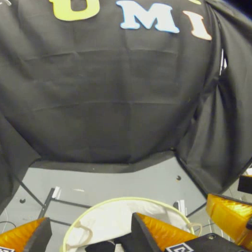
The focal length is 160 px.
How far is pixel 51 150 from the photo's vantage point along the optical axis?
1.022 m

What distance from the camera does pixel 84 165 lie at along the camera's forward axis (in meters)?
1.105

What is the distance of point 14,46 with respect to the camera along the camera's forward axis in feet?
1.944

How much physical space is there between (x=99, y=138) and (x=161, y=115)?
0.464 m

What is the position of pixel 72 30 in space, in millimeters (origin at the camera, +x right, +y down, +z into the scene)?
(-238, -605, 643)

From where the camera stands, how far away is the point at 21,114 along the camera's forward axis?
81.4 centimetres

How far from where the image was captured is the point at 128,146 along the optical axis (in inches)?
43.86

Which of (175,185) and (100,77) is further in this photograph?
(175,185)

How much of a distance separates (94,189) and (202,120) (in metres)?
0.978

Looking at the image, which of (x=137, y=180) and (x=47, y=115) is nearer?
(x=47, y=115)

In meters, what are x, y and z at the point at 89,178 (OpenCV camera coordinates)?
(-0.260, 0.439, 1.036)

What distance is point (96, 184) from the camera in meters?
1.000

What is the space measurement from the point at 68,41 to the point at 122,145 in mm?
851

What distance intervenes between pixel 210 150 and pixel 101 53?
102.8 centimetres

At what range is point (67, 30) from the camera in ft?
2.091

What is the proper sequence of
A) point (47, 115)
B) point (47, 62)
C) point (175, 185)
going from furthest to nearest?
point (175, 185) > point (47, 115) > point (47, 62)

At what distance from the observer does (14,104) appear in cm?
76.6

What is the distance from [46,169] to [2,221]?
632 millimetres

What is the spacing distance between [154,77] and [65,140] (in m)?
0.755

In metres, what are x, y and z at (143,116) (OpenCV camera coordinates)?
(0.115, -0.072, 1.004)

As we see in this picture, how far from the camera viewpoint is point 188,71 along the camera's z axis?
886 millimetres

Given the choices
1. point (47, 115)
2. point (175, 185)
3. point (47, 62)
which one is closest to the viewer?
point (47, 62)

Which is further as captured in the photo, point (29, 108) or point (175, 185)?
point (175, 185)
